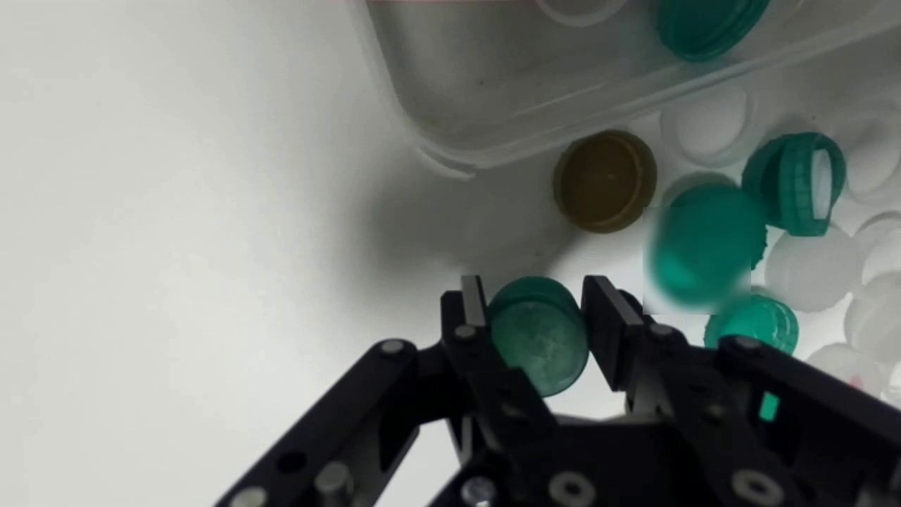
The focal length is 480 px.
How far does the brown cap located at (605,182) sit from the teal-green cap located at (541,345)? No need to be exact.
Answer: 77 millimeters
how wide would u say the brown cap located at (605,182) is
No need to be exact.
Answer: 43 millimeters
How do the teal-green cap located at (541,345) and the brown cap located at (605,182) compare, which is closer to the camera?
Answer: The teal-green cap
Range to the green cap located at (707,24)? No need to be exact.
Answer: 175 millimeters
